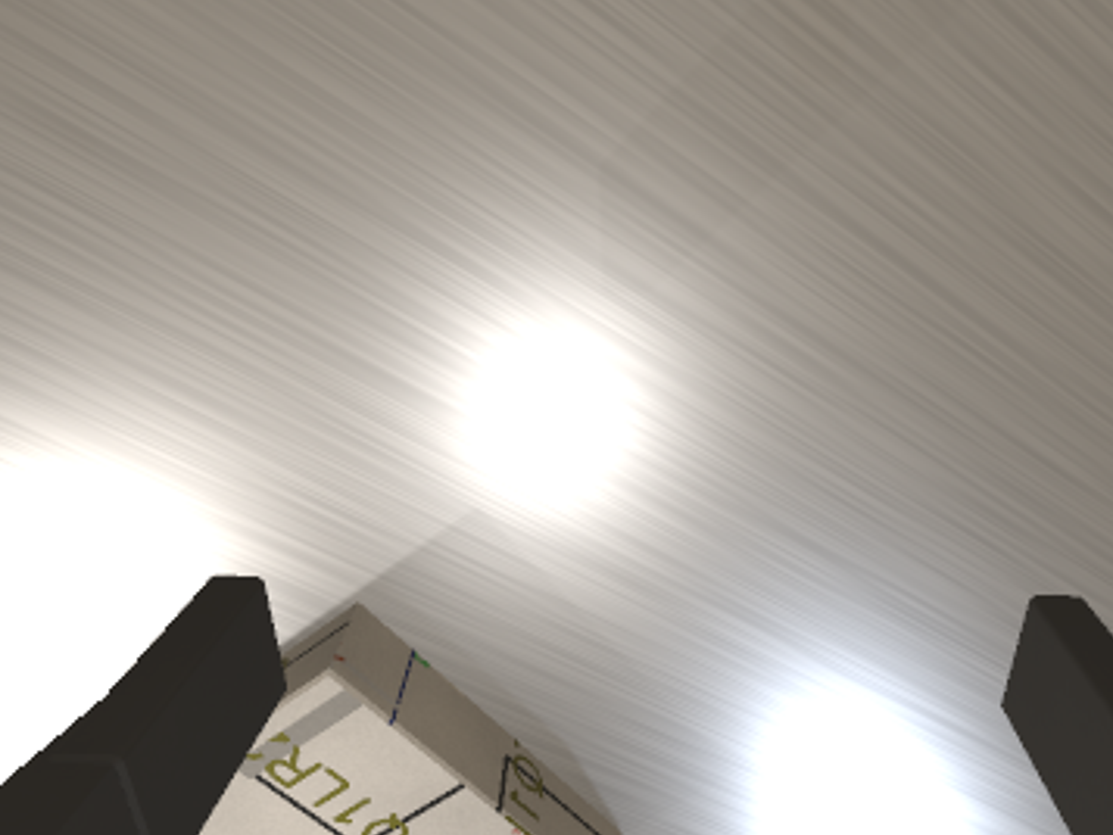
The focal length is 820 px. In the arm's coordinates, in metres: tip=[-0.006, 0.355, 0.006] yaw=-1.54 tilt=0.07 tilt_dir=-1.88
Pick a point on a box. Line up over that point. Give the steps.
Box: at (400, 827)
Going straight down, the gripper lands at: (632, 486)
Gap right in the image ≈ -0.045 m
Gap up in the image ≈ -0.064 m
Image right, in the arm's axes = (cos(yaw), sin(yaw)) = (cos(-1.54), sin(-1.54)) = (0.031, -1.000)
Image up, in the arm's axes = (-sin(yaw), cos(yaw)) = (1.000, 0.031)
Move = gap right * image right + gap up * image up = -0.045 * (0.031, -1.000) + (-0.064) * (1.000, 0.031) = (-0.065, 0.043) m
New position = tip + move = (-0.006, 0.355) + (-0.065, 0.043) = (-0.071, 0.398) m
Distance to move = sqrt((-0.065)^2 + 0.043^2) = 0.078 m
Already lined up (within 0.02 m)? 0.078 >= 0.02, so no
